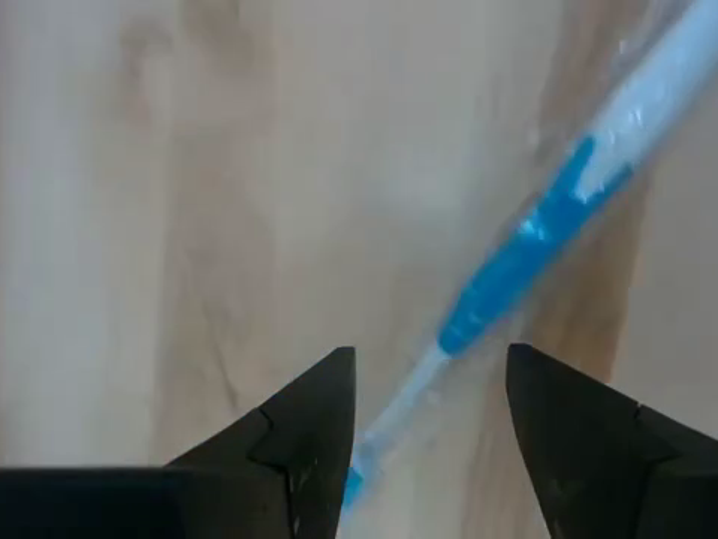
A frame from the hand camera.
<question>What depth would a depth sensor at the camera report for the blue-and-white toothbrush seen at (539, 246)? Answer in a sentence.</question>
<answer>The blue-and-white toothbrush seen at (539, 246) has a depth from the camera of 11.4 cm.</answer>
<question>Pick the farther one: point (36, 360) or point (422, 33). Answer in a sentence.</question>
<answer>As for point (36, 360) and point (422, 33), the farther away is point (36, 360).</answer>
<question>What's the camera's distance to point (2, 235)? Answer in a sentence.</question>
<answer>In camera coordinates, point (2, 235) has a depth of 17.1 cm.</answer>
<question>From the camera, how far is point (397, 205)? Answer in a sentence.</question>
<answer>Point (397, 205) has a depth from the camera of 12.9 cm.</answer>
